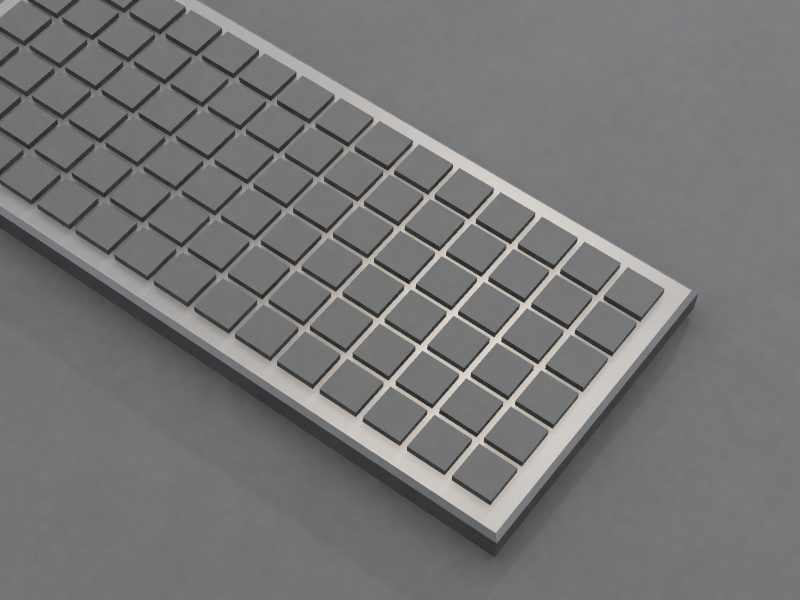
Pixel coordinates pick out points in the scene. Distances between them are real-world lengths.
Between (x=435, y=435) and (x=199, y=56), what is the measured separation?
0.198 m

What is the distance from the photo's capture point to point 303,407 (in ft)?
2.134

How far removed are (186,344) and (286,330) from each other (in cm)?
3.7

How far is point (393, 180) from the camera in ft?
2.316

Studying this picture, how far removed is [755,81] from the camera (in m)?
0.764

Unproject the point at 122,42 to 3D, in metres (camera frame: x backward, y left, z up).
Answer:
(-0.742, 0.110, 0.102)

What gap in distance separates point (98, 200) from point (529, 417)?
0.598 ft

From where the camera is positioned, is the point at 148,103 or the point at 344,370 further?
the point at 148,103

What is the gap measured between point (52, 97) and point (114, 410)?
13.7 cm

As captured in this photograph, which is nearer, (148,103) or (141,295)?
(141,295)

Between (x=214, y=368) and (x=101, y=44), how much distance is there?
15.5cm

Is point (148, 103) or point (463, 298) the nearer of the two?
point (463, 298)

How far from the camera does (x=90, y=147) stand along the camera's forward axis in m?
0.711

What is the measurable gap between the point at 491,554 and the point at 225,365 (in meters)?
0.116

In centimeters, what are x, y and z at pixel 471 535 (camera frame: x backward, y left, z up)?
(-63.2, -2.4, -8.0)

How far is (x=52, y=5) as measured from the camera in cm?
75.2

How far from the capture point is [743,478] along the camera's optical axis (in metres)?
0.656

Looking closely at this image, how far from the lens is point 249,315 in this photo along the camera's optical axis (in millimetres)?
672

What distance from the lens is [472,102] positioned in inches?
29.61

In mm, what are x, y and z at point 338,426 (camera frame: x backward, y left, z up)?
(-646, 21, -44)

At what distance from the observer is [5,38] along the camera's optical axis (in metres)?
0.741
